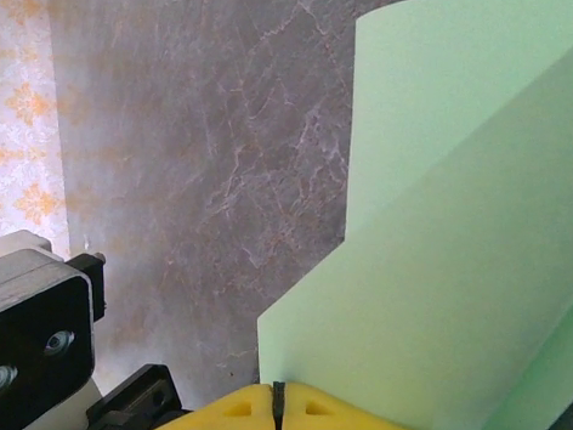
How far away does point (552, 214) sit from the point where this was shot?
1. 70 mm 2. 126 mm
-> 1. 70 mm
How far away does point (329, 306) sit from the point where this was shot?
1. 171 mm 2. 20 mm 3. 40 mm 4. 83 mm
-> 4. 83 mm
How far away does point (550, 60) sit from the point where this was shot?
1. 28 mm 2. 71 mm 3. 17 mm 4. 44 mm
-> 2. 71 mm
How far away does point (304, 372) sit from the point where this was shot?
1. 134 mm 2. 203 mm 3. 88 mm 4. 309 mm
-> 3. 88 mm
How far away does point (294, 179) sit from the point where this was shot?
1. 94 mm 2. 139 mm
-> 2. 139 mm
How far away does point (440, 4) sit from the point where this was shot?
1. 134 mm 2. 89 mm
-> 2. 89 mm
